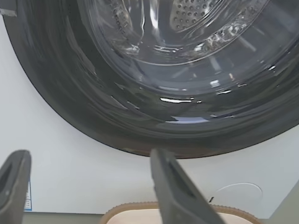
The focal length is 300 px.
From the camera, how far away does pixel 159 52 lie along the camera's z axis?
1.514ft

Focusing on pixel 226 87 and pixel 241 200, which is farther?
pixel 241 200

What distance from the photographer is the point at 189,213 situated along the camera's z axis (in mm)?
76

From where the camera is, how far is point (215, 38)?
477 mm

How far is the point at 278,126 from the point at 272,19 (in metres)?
0.16

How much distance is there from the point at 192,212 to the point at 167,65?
402mm

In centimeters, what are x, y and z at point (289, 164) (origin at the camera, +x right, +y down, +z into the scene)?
(26.2, 10.1, 62.8)

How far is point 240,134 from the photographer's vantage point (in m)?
0.49

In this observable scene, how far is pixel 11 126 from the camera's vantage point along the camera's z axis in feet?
1.46

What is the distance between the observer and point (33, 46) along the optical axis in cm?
35.7

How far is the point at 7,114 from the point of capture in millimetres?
431

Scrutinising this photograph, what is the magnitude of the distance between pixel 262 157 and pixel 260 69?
198mm

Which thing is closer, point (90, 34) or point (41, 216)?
point (90, 34)

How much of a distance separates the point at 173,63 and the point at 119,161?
19.1 centimetres

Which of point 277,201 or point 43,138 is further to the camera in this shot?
point 277,201

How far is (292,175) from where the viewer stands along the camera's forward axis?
25.57 inches

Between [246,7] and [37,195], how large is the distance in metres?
0.47

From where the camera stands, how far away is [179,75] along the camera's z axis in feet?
1.54

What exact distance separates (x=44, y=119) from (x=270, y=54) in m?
0.34

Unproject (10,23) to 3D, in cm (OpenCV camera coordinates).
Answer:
(-16.2, -10.4, 33.5)

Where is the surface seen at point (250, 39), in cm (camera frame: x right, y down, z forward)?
(14.4, -10.5, 47.3)
